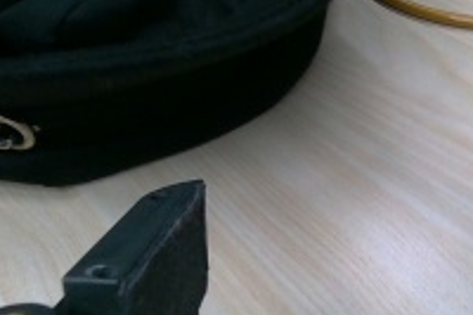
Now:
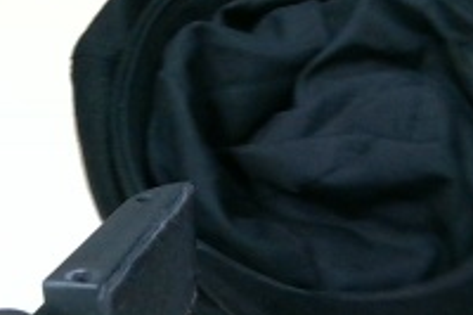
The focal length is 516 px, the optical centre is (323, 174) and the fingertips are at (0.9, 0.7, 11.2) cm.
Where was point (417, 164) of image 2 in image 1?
out of view
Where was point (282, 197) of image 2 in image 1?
[45, 53]
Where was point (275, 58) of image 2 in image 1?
out of view
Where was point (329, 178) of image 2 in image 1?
[74, 14]
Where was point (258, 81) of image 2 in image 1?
out of view
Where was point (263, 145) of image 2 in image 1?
[15, 7]
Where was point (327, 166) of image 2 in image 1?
[69, 4]
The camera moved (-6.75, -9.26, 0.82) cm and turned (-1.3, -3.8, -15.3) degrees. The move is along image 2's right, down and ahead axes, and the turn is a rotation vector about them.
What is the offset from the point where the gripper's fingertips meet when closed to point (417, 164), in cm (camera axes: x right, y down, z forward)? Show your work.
Same point in image 1: out of view, so can't triangulate
Estimated depth ~ 19.8 cm
Right of the camera = (x - centre x) * depth / focal length = (417 - 323) * 19.8 / 516 = 3.6 cm
Down from the camera = (y - centre y) * depth / focal length = (164 - 174) * 19.8 / 516 = -0.4 cm
Offset = (right, down, depth) - fingertips = (3.6, -0.4, 19.8) - (0.9, 0.7, 11.2) = (2.7, -1.1, 8.6) cm
Is that point where the fingertips would close? no
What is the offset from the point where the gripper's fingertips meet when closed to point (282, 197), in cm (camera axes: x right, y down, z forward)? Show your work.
Same point in image 1: (45, 53)
Lens distortion: small
Corrected for the turn = (45, 53) rotated by (1.3, 3.8, 15.3) degrees = (127, -19)
Disparity in y = -19 - 197 = -216 px
Pixels from centre = -19 - 174 = -193 px
Depth = (focal length * move down - pixels from centre * move ahead) / disparity = (516 * (-9.26) - (-193) * 0.82) / (-216) = (-4778.16 - (-158.26)) / (-216) = -4619.9 / (-216) = 21.4 cm
Right of the camera = (x - centre x) * depth / focal length = (282 - 323) * 21.4 / 516 = -1.7 cm
Down from the camera = (y - centre y) * depth / focal length = (197 - 174) * 21.4 / 516 = 1.0 cm
Offset = (right, down, depth) - fingertips = (-1.7, 1.0, 21.4) - (0.9, 0.7, 11.2) = (-2.6, 0.3, 10.2) cm
Is that point where the fingertips would close? no
